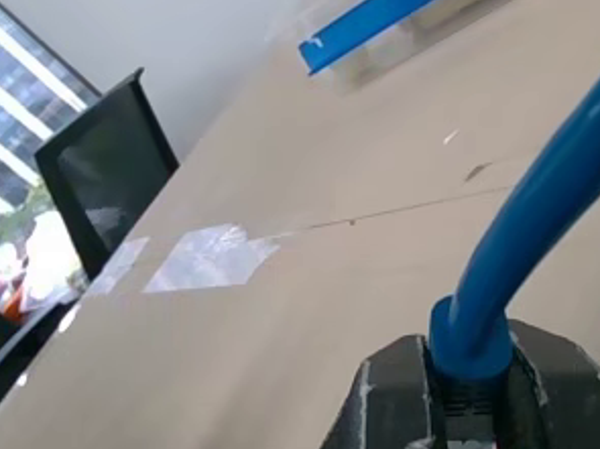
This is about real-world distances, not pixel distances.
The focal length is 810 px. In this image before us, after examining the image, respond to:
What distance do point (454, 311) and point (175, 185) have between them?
26.34 inches

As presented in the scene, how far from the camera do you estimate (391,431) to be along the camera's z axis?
0.229 ft

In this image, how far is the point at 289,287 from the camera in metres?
0.410

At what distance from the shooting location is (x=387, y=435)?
0.069m

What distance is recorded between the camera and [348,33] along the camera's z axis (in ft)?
1.773

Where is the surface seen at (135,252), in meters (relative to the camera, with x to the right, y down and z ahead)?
(-0.134, 0.024, 0.680)

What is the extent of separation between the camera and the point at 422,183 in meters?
0.382

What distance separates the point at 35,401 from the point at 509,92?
40.8cm

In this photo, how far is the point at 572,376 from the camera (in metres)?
0.077

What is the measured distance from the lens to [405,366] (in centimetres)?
8.1

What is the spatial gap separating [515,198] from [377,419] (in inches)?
0.92

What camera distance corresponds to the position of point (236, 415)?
0.358 meters

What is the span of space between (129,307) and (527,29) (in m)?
0.337

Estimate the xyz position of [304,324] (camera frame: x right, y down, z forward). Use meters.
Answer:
(0.002, 0.046, 0.371)

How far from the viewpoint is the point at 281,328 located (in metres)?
0.384

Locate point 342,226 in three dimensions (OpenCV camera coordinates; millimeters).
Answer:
(23, 1, 416)

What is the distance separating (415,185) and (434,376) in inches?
12.12
